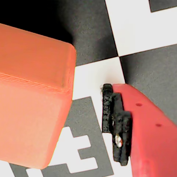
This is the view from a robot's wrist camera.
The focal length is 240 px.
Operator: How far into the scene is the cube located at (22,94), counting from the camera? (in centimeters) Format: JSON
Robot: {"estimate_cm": 5.0}
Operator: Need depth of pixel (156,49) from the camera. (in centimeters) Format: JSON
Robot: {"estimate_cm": 5.9}
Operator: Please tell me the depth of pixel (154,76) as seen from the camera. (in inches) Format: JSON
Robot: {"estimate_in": 2.4}
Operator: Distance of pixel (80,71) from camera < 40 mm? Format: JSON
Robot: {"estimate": false}
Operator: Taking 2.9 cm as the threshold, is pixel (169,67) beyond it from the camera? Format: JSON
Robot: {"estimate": true}
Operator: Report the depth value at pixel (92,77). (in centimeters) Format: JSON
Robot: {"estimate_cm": 6.5}
